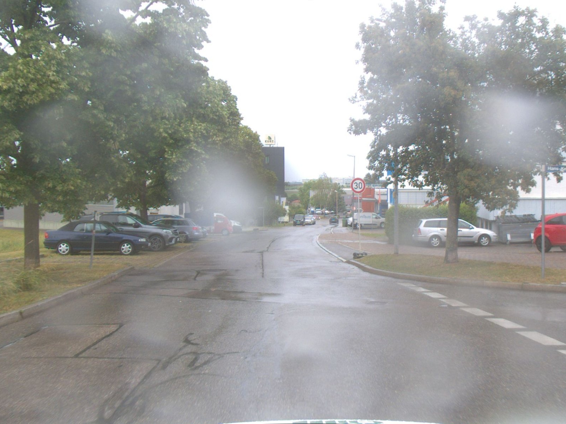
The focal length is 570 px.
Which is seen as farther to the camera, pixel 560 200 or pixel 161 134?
pixel 560 200

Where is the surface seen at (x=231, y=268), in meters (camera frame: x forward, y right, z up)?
(17.60, -1.57, -1.64)

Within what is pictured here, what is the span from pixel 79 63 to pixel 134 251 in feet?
41.7

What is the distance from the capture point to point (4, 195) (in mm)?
10990

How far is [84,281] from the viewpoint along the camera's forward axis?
1333 centimetres

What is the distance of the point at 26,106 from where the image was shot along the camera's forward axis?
11.3 m

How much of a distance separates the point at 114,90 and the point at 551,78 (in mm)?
10964

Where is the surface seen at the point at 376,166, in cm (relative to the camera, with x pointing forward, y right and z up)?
(1805, 297, 137)

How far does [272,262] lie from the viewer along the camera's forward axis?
19733mm

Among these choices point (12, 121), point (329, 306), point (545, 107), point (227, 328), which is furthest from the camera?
point (545, 107)

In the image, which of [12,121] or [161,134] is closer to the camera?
[12,121]

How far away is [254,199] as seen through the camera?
5243 cm

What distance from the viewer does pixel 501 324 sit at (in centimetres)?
777

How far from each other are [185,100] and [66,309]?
7.48 meters

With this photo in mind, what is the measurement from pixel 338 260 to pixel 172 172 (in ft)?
30.3

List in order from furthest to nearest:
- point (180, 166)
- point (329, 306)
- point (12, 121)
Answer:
point (180, 166) > point (12, 121) > point (329, 306)

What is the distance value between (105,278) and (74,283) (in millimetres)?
790

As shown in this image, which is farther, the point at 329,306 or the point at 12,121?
the point at 12,121

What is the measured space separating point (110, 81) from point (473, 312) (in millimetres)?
10199

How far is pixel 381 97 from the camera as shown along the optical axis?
14499mm

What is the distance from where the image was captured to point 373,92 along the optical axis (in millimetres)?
14936

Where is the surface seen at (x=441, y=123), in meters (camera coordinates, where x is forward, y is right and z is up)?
(16.60, 4.67, 2.50)

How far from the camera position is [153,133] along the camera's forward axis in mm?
27845
